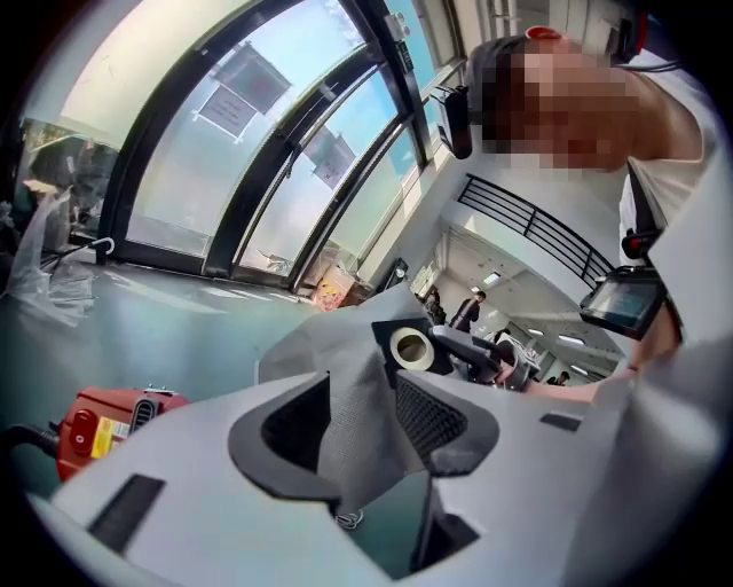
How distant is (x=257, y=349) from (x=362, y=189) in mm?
1760

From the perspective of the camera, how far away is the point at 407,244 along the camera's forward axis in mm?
2649

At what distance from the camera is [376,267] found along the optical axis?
7.750 ft

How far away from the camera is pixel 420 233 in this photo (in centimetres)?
282.2

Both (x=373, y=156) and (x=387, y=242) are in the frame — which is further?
(x=387, y=242)

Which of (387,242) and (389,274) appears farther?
(389,274)

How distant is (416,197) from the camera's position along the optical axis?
2.186 meters

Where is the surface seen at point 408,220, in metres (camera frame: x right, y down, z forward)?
(0.593, -0.972, 2.229)

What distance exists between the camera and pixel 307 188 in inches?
49.31

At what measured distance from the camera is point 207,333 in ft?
2.204

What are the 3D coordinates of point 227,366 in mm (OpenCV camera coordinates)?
(-611, 332, 613)

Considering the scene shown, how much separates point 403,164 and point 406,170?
0.390 ft

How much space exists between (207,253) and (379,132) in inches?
72.70

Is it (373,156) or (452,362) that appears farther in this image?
(373,156)

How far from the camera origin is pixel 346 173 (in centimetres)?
142.3

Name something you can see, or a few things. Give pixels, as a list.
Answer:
- vacuum [103, 431]
- ring [411, 349]
- grey fabric [357, 412]

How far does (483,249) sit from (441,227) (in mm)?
1066

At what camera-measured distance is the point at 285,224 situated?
1306 millimetres
